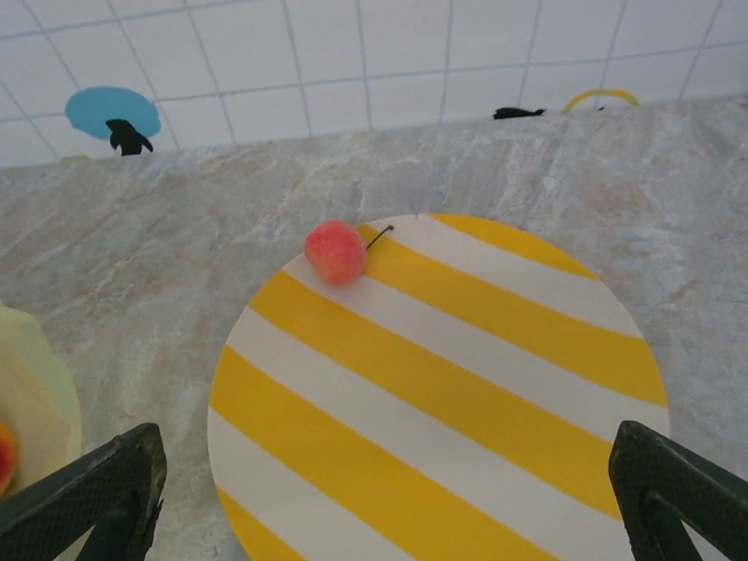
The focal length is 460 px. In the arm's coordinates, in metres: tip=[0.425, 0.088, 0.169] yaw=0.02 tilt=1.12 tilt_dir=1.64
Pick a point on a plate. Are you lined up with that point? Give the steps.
Plate: at (424, 409)
Going straight down, the gripper lands at: (419, 551)
Error right in the picture ≈ 0.005 m
Error up in the picture ≈ 0.070 m
Picture right, in the arm's axes = (cos(yaw), sin(yaw)) = (cos(0.02), sin(0.02)) = (1.000, 0.020)
Picture up, in the arm's axes = (-sin(yaw), cos(yaw)) = (-0.020, 1.000)
Move = error right * picture right + error up * picture up = 0.005 * (1.000, 0.020) + 0.070 * (-0.020, 1.000) = (0.004, 0.070) m
Goal = tip + move = (0.425, 0.088) + (0.004, 0.070) = (0.429, 0.158) m
Distance to move = sqrt(0.004^2 + 0.070^2) = 0.070 m
Lined up (within 0.02 m)? 0.070 >= 0.02, so no
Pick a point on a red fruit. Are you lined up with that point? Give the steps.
Red fruit: at (333, 248)
Going straight down, the gripper lands at: (419, 551)
Error right in the picture ≈ -0.045 m
Error up in the picture ≈ 0.160 m
Picture right, in the arm's axes = (cos(yaw), sin(yaw)) = (cos(0.02), sin(0.02)) = (1.000, 0.020)
Picture up, in the arm's axes = (-sin(yaw), cos(yaw)) = (-0.020, 1.000)
Move = error right * picture right + error up * picture up = -0.045 * (1.000, 0.020) + 0.160 * (-0.020, 1.000) = (-0.048, 0.159) m
Goal = tip + move = (0.425, 0.088) + (-0.048, 0.159) = (0.377, 0.247) m
Distance to move = sqrt((-0.048)^2 + 0.159^2) = 0.166 m
Lined up (within 0.02 m)? 0.166 >= 0.02, so no
